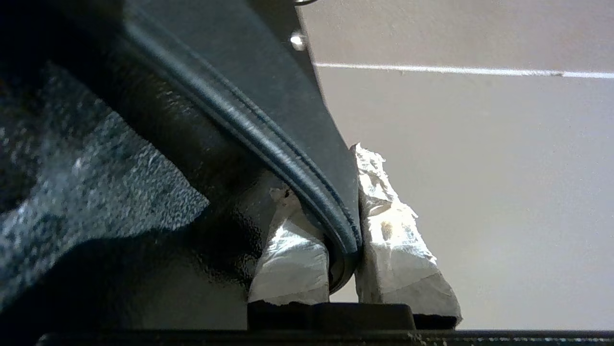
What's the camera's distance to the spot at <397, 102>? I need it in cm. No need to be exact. 44 centimeters
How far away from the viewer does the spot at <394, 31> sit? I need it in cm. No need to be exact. 36 centimeters
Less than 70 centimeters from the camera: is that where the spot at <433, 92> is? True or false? True
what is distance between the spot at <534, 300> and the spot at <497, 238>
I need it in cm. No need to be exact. 8 centimeters
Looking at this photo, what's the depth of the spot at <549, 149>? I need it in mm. 374 millimeters
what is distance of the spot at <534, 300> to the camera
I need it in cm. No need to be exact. 37 centimeters
